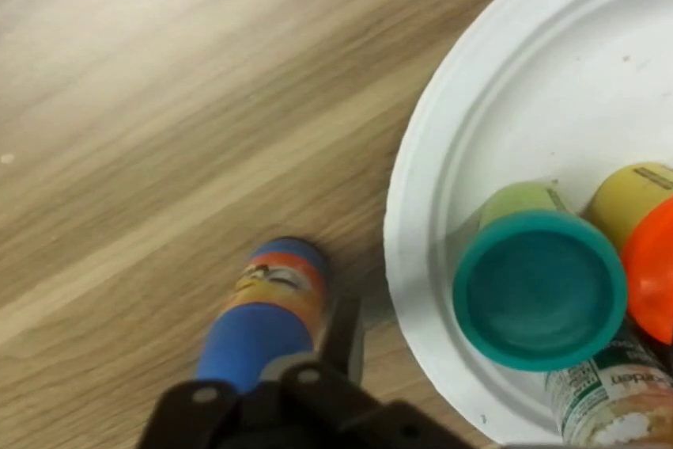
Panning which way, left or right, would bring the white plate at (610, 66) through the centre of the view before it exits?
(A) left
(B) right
(B) right
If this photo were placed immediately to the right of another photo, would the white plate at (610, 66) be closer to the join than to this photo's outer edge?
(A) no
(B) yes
(A) no
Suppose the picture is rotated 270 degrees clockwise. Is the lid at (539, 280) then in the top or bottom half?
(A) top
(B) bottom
(A) top
